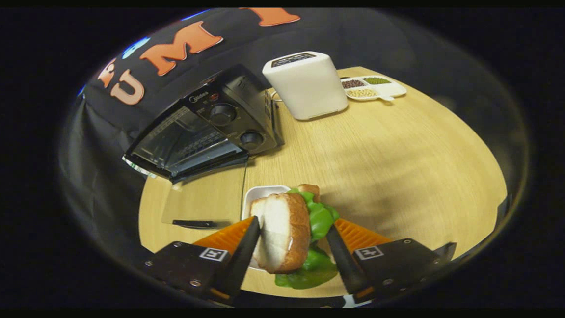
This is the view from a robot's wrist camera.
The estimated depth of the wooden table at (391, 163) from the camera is 19.2 centimeters.
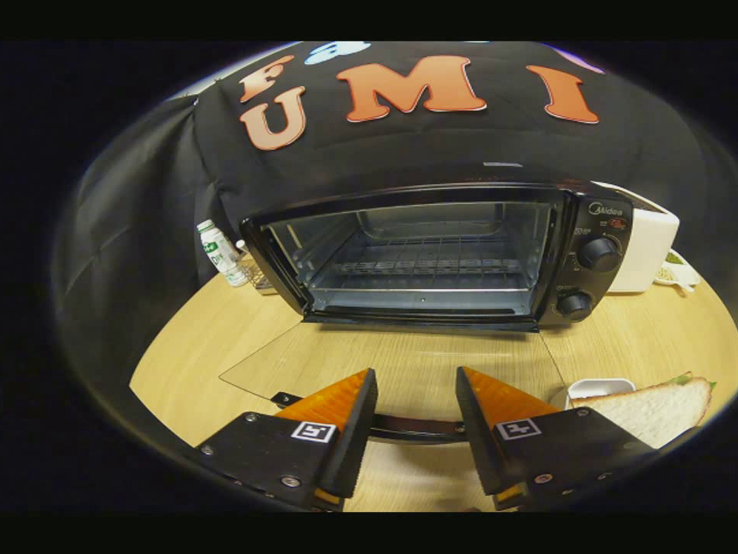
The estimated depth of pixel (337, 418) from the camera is 9.0 centimeters.
